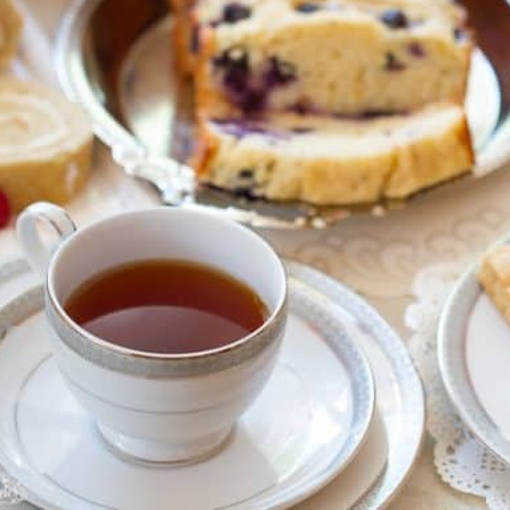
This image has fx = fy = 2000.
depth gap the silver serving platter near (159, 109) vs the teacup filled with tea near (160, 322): 9 inches
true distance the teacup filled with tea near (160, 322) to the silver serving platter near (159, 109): 9 inches
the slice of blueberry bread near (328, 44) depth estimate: 35 inches
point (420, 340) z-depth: 31 inches
